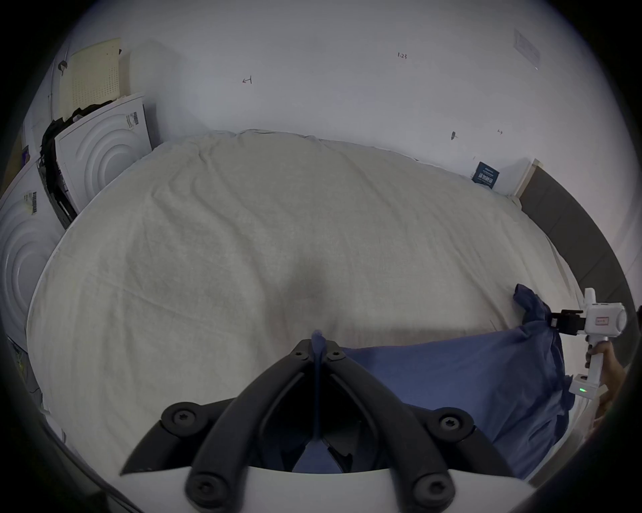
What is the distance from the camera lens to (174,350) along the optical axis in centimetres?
15.7

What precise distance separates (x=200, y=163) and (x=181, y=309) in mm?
454

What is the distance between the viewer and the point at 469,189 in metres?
0.601

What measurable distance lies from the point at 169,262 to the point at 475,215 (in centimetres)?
73.9

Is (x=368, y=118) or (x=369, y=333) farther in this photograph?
(x=368, y=118)

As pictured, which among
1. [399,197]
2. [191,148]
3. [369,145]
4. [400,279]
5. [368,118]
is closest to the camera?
[400,279]

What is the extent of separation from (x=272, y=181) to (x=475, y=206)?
25.37 inches

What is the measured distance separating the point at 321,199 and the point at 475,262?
34.4cm

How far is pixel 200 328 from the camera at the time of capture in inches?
7.08

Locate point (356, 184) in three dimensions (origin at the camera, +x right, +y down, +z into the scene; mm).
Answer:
(85, -177, 432)

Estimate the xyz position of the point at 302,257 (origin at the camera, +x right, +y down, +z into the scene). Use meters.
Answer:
(-0.026, -0.001, 0.261)

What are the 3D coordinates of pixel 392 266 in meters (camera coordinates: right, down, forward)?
(0.106, 0.014, 0.272)

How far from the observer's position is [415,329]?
0.692 feet

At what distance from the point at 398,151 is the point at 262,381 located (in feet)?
3.203

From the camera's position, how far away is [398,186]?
46.6cm

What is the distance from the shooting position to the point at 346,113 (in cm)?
67.3

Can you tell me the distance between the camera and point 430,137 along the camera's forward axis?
68.2cm

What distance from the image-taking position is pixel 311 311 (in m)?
0.213

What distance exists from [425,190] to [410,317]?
424 millimetres

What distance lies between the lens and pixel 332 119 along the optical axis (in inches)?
27.54

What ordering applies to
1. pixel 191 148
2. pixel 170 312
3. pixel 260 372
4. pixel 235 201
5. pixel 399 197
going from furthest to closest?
pixel 191 148 > pixel 399 197 > pixel 235 201 > pixel 170 312 > pixel 260 372

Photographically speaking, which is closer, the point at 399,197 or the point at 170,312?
the point at 170,312

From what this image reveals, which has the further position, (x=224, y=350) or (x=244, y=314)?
(x=244, y=314)
